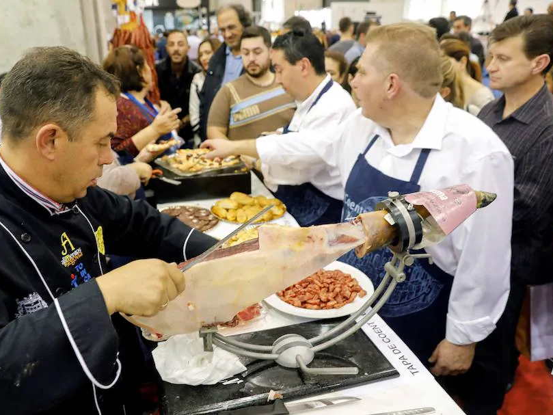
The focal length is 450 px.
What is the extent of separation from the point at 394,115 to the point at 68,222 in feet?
4.55

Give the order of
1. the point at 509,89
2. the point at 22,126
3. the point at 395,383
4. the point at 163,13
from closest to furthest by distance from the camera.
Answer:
the point at 22,126, the point at 395,383, the point at 509,89, the point at 163,13

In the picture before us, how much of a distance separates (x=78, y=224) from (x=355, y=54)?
6.11 m

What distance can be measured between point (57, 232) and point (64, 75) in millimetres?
449

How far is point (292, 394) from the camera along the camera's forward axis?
4.21 feet

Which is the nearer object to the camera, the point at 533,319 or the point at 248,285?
the point at 248,285

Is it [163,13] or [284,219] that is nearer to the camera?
[284,219]

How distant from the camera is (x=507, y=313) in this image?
8.02ft

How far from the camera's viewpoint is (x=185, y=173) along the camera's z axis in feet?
9.99

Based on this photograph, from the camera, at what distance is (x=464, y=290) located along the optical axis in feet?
5.92

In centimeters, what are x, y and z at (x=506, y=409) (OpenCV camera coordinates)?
(137, 120, 272)

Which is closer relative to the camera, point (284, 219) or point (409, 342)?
point (409, 342)

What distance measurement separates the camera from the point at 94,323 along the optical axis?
39.0 inches

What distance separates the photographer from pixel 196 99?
5690 mm

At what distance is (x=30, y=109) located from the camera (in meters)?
1.12

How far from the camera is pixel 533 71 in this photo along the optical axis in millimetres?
2454

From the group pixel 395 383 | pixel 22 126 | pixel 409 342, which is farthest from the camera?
pixel 409 342

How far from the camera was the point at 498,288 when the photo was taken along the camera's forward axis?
1.83 metres

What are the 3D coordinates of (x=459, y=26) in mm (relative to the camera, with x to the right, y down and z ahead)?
(3574, -3535, 8892)

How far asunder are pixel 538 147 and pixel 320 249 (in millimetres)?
1678

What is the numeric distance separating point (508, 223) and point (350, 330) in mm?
868

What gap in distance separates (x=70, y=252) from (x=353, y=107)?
2.09 meters

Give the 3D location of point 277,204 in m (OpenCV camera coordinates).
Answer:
(0.01, -0.02, 2.77)
